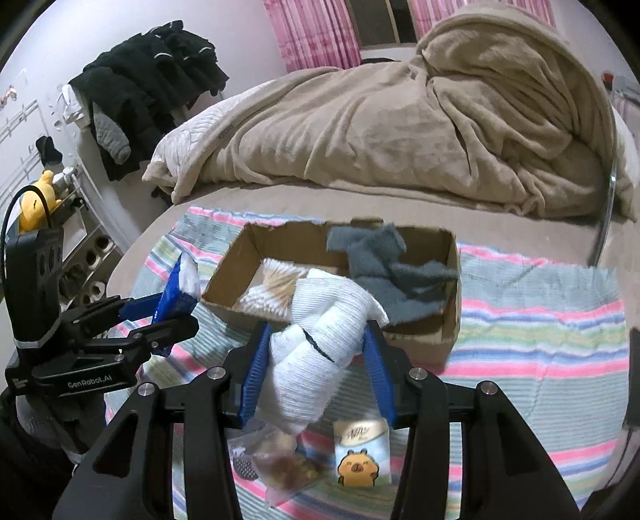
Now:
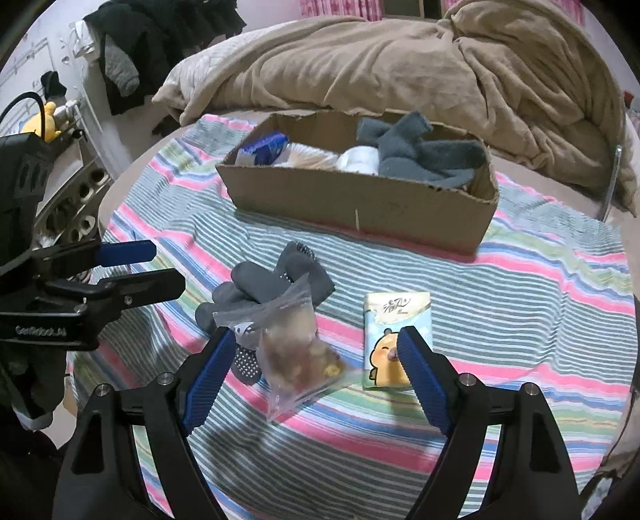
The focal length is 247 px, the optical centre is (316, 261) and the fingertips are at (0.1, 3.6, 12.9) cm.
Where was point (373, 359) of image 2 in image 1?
[340, 470]
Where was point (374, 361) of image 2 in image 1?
[341, 471]
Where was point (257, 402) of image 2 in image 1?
[258, 492]
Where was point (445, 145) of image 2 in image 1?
[415, 271]
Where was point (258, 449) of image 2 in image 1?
out of view
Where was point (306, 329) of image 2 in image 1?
[288, 448]
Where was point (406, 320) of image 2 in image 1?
[366, 442]
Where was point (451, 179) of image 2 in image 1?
[421, 305]
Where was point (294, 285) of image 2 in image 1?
[273, 422]
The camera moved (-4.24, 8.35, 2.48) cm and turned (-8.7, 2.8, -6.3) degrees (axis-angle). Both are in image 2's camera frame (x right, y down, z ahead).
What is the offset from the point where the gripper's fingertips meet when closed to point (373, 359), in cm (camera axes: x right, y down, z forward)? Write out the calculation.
Same point in image 1: (340, 470)
Lens distortion: large, but it has little effect on this depth
Without the rotation = (340, 470) rotated by (8.7, -2.8, 6.3) degrees = (307, 413)
Shift in x = 307 - 373 = -66 px
Pixels from centre = 307 - 316 = -9 px
Depth = (focal length × move right - pixels from centre × move ahead) / shift = (247 × (-4.24) - (-9) × 2.48) / (-66) = (-1047.28 - (-22.32)) / (-66) = -1024.96 / (-66) = 15.5 cm
Right of the camera ≈ 3.9 cm
Down from the camera ≈ 6.7 cm
Offset = (right, down, depth) - fingertips = (3.9, 6.7, 15.5) - (0.1, 3.6, 12.9) = (3.8, 3.1, 2.6) cm
Would closing now pinch that exact spot? no
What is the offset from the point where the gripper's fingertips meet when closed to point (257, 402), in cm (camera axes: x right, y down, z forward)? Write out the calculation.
Same point in image 1: (258, 492)
Lens distortion: too large to triangulate
Depth by eye ≈ 15.0 cm
Right of the camera ≈ -4.1 cm
Down from the camera ≈ 9.9 cm
Offset = (right, down, depth) - fingertips = (-4.1, 9.9, 15.0) - (0.1, 3.6, 12.9) = (-4.2, 6.3, 2.1) cm
Would closing now pinch that exact spot? no
